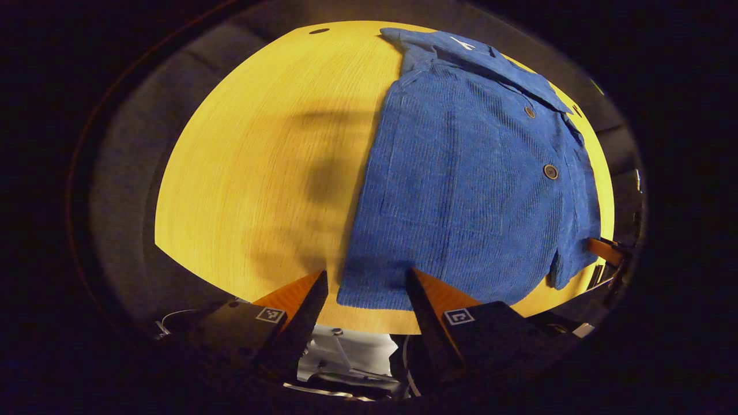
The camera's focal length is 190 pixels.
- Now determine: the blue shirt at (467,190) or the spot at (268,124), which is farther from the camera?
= spot at (268,124)
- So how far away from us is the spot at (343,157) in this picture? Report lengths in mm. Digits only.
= 162
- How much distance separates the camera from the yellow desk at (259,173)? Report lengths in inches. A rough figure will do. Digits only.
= 6
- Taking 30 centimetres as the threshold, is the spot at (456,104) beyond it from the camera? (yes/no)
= No.
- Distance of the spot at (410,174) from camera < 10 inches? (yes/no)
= Yes.
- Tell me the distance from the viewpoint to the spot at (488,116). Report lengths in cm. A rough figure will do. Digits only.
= 16
